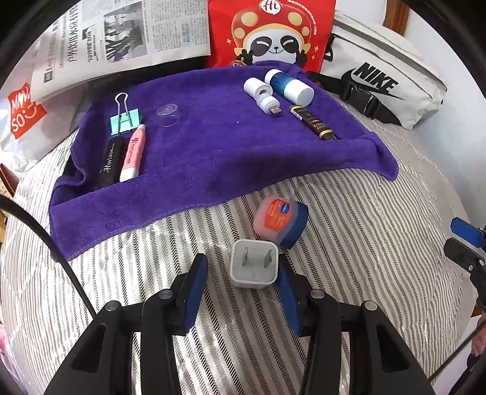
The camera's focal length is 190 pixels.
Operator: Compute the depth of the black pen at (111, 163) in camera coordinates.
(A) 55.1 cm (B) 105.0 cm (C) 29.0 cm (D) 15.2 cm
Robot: (D)
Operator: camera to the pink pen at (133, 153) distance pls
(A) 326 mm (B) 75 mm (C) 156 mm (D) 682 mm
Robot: (C)
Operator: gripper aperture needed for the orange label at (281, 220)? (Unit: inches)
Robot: 0.7 in.
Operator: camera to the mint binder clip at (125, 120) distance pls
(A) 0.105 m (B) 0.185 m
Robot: (B)
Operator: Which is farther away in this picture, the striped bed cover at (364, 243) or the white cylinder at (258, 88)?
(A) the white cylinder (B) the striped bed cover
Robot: (A)
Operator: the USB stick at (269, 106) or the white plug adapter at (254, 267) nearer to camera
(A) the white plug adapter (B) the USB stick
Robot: (A)
